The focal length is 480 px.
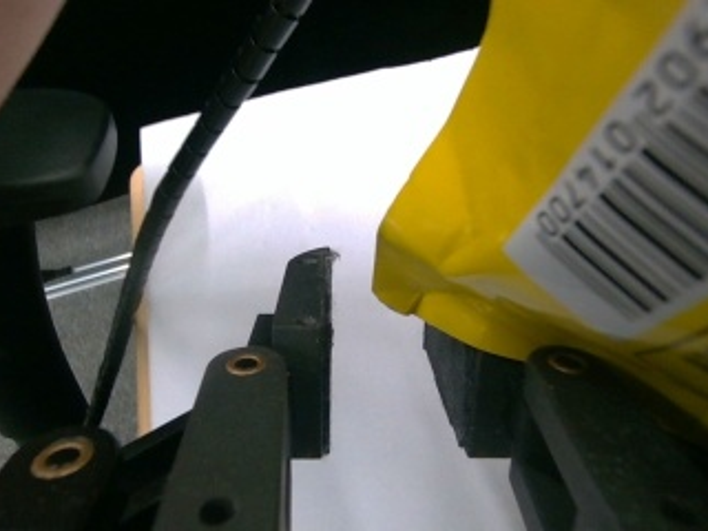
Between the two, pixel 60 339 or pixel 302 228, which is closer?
pixel 302 228

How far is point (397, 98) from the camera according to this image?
1.064 feet

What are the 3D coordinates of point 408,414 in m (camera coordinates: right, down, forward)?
(0.020, 0.057, 0.183)

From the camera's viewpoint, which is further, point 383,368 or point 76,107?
point 76,107

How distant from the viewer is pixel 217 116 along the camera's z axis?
0.172 m

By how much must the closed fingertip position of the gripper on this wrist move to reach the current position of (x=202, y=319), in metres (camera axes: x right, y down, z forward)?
(-0.076, 0.019, 0.109)

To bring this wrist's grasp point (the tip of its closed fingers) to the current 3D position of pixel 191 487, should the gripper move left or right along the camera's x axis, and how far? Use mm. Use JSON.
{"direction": "left", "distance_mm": 23}

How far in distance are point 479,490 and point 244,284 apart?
0.445 ft

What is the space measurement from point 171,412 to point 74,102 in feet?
0.511

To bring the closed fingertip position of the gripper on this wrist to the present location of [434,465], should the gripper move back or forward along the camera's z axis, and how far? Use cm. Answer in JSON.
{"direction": "forward", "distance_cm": 5.7}

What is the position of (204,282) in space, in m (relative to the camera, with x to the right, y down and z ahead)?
(-0.074, 0.008, 0.236)

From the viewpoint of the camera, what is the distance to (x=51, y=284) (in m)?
1.109

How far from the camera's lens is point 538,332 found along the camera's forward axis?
0.251 ft

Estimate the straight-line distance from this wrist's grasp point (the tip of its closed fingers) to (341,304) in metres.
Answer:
0.108

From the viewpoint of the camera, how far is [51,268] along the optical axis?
3.728 feet

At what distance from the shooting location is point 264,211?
0.867 feet

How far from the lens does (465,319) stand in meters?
0.081

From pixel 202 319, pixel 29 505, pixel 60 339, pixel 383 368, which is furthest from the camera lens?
pixel 60 339

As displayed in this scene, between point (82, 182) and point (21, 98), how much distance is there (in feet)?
0.222

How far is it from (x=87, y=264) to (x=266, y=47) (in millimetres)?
1163

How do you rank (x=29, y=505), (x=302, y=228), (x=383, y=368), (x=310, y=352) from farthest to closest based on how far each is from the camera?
(x=302, y=228)
(x=383, y=368)
(x=310, y=352)
(x=29, y=505)

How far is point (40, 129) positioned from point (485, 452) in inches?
8.92

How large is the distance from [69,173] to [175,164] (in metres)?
0.050

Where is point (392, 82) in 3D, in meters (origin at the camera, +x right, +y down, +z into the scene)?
(0.027, -0.128, 0.337)

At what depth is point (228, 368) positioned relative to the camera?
7.1 centimetres

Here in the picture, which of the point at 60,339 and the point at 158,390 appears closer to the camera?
the point at 158,390

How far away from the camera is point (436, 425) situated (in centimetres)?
17.9
